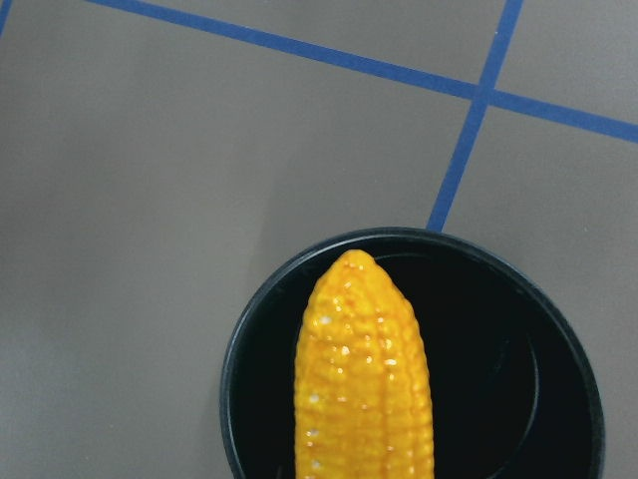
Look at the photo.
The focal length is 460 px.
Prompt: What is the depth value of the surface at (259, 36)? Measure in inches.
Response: 13.0 inches

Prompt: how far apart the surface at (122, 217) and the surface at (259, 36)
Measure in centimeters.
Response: 17.0 centimeters

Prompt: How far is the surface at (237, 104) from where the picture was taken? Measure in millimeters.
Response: 333 millimeters

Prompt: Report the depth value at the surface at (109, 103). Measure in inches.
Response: 14.3 inches

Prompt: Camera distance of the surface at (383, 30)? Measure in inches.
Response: 12.1 inches

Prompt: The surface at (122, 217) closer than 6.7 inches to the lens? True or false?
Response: false

